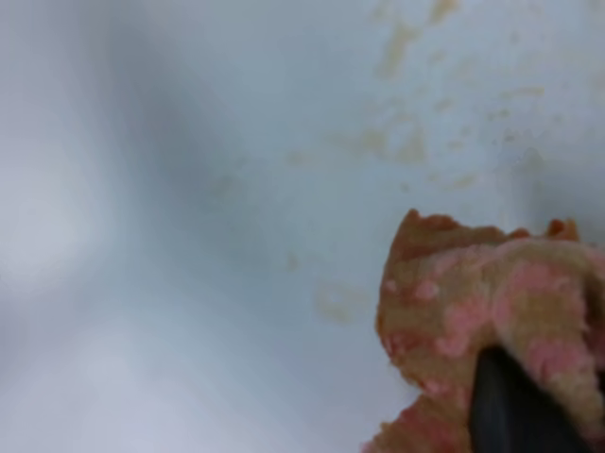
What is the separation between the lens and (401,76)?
19.3cm

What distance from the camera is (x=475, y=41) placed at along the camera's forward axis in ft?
0.613

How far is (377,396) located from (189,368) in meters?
0.070

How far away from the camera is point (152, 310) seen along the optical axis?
218 mm

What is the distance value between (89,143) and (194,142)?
0.147ft

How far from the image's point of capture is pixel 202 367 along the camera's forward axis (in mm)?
213

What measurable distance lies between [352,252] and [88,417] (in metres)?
0.123

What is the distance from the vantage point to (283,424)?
0.203 metres

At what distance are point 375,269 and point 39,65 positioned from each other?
0.516ft

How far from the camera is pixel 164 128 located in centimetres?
21.8

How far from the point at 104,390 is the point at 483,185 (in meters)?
0.159

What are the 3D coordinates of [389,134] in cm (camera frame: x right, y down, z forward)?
(3.3, -3.7, 19.4)

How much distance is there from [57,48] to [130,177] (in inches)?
2.42

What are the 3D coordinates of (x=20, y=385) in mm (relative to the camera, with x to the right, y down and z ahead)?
(-111, 58, 236)

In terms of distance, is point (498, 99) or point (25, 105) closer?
point (498, 99)

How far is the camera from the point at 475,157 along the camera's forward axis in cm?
18.7

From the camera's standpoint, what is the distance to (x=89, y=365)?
0.743ft

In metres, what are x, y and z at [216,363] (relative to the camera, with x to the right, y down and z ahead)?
(-0.028, 0.044, 0.211)

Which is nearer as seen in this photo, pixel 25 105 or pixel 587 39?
pixel 587 39

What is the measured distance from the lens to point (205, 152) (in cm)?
21.3
